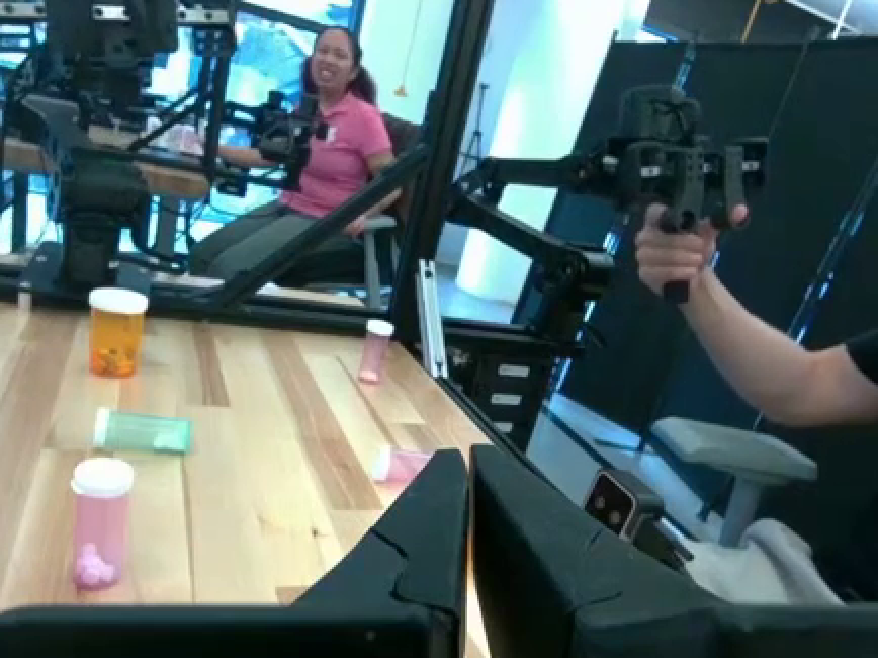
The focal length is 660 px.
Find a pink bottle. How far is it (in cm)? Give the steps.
Position in the image: (102, 474)
Opposite edges: (102, 458), (102, 588)
Size in the image = 588 - 458 = 130 px
Physical size ~ 6.6 cm
Depth = focal length * physical size / size in the image = 660 * 6.6 / 130 = 33.5 cm
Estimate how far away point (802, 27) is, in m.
3.733
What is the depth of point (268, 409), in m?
0.563
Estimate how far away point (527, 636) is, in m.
0.072
